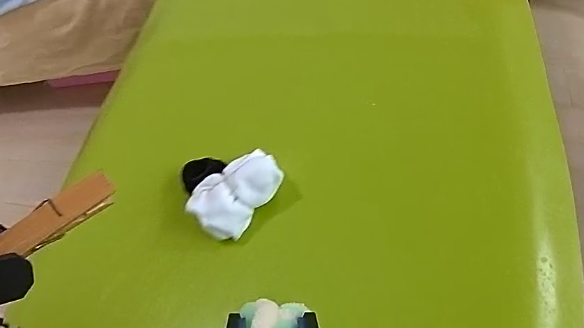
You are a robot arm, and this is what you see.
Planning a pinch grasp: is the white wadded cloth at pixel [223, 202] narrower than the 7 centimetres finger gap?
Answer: yes
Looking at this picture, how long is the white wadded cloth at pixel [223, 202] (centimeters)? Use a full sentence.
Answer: Tip to tip, the white wadded cloth at pixel [223, 202] measures about 6.9 centimetres.
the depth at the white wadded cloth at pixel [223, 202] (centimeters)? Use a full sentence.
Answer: Relative to the camera, the white wadded cloth at pixel [223, 202] sits at a depth of 29.6 centimetres.
